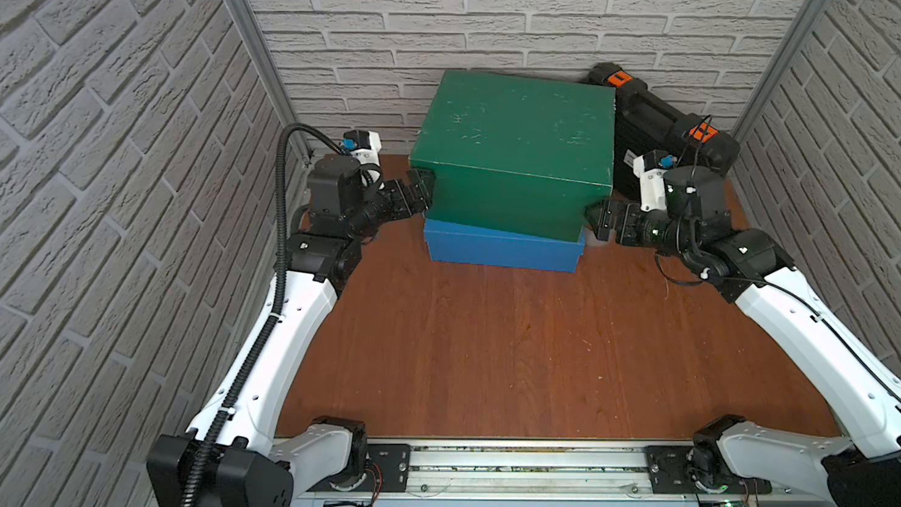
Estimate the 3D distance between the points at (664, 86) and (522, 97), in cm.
47.6
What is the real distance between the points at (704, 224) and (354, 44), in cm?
84.7
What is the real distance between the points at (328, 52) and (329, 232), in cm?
63.4
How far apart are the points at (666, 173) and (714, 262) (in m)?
0.14
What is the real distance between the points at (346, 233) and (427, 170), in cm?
19.1
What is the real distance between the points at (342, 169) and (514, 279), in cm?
54.0
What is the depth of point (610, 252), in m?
1.04
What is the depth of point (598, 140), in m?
0.76
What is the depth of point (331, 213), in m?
0.56
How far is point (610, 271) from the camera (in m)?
1.01
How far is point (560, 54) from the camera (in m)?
1.05
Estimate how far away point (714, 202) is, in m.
0.54
